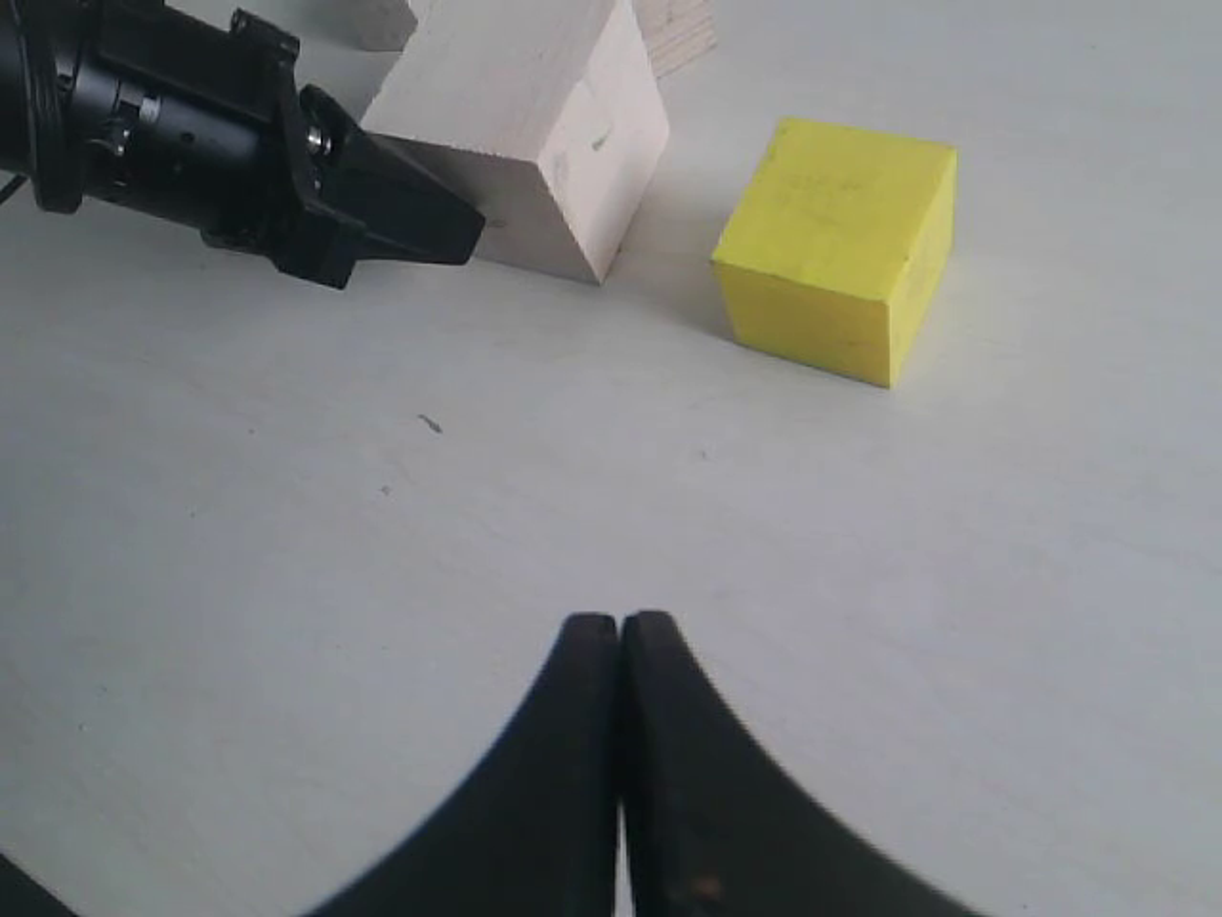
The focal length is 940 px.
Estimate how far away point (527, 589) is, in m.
0.35
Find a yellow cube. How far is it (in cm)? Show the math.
Location: (833, 249)
Endpoints: (800, 362), (868, 131)
Size in pixels = √((868 − 800)² + (362 − 131)²) = 241 px
Real size ≈ 8.1 cm
Depth = focal length × real size ÷ size in pixels = 940 × 8.1 ÷ 241 = 31.6 cm
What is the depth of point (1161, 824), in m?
0.26
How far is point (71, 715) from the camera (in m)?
0.38
